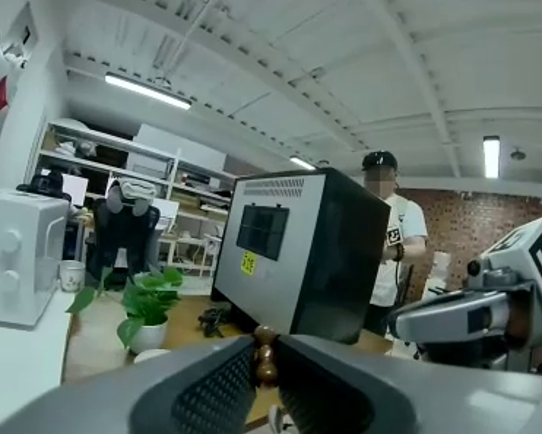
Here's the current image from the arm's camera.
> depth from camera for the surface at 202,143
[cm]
From the lens, the surface at 202,143 is about 437.9cm away.
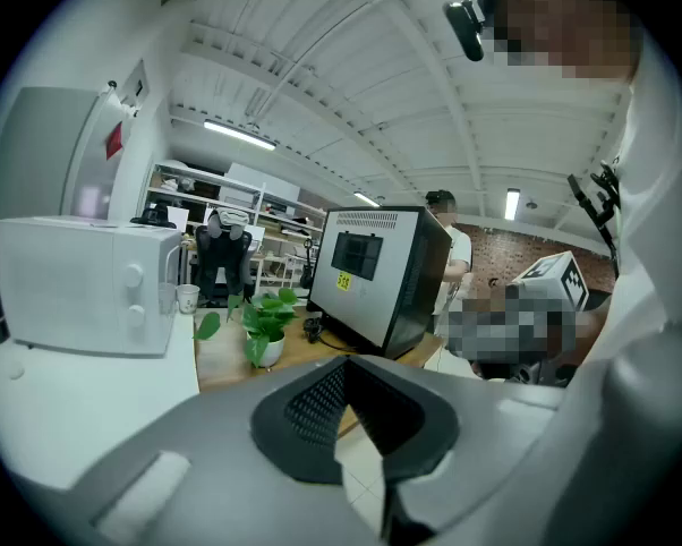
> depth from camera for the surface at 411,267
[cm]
From the lens, the surface at 411,267 is about 43.2cm away.
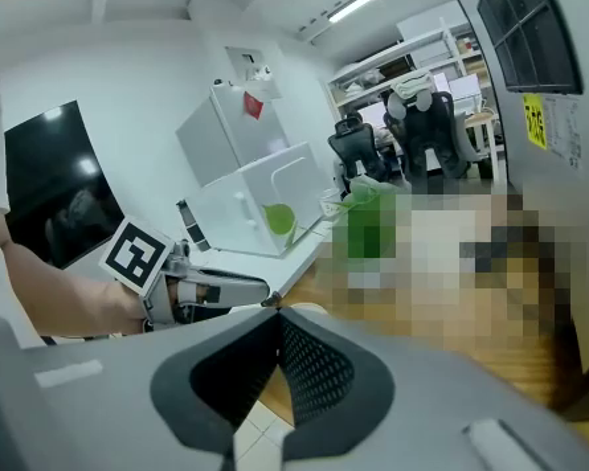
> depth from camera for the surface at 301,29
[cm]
From the lens, the surface at 301,29 is about 227.4cm away.
